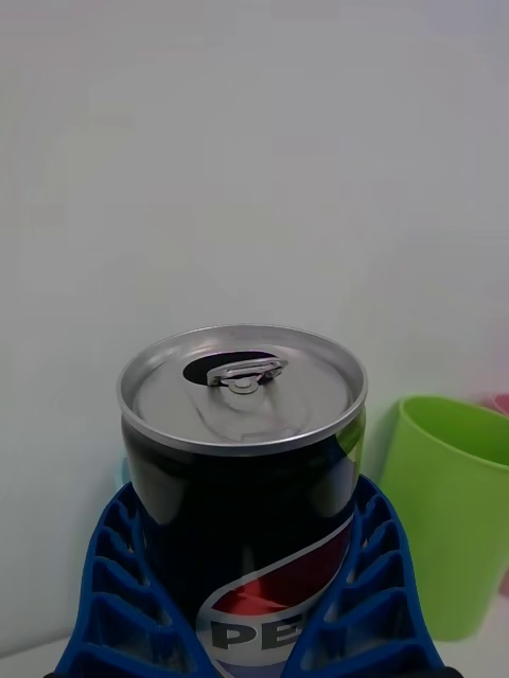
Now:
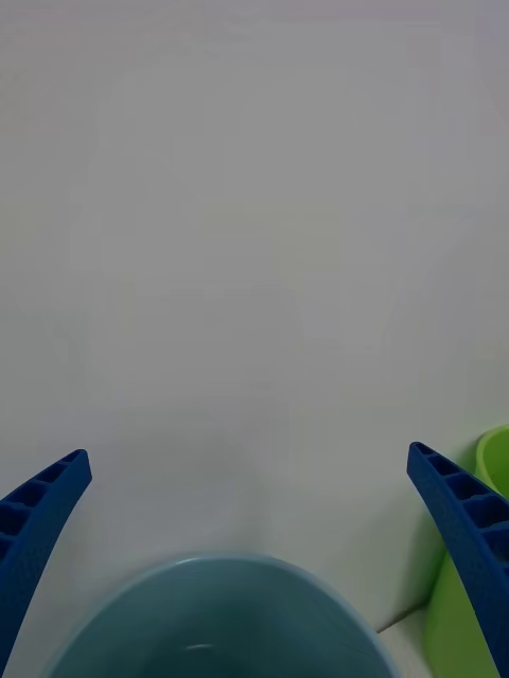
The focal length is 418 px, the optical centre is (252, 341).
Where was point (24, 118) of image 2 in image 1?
[181, 147]
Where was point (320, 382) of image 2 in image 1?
[300, 324]
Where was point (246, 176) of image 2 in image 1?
[274, 192]
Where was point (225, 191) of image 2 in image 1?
[262, 197]
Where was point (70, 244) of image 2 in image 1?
[186, 209]
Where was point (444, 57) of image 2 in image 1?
[380, 150]
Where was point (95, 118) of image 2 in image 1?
[210, 151]
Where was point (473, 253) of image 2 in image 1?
[397, 262]
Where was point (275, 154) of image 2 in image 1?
[289, 183]
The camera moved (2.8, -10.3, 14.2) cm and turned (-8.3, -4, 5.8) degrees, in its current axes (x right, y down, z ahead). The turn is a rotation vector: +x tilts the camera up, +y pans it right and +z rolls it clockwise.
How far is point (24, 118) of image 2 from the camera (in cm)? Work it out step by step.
In image 1: (181, 147)
Lens distortion: small
Without the rotation = (181, 147) rotated by (8.3, 4, -5.8) degrees = (182, 78)
Parallax in x = 182 − 24 = 158 px
Pixels from centre = 182 − 252 = -70 px
Depth = (focal length × move right − pixels from centre × move ahead) / parallax = (418 × 2.8 − (-70) × 14.2) / 158 = (1170.4 − (-994)) / 158 = 2164.4 / 158 = 13.7 cm
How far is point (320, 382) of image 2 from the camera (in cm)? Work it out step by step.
In image 1: (300, 324)
Lens distortion: small
Without the rotation = (300, 324) rotated by (8.3, 4, -5.8) degrees = (326, 256)
Parallax in y = 256 − 382 = -126 px
Pixels from centre = 256 − 341 = -85 px
Depth = (focal length × move down − pixels from centre × move ahead) / parallax = (418 × (-10.3) − (-85) × 14.2) / (-126) = (-4305.4 − (-1207)) / (-126) = -3098.4 / (-126) = 24.6 cm
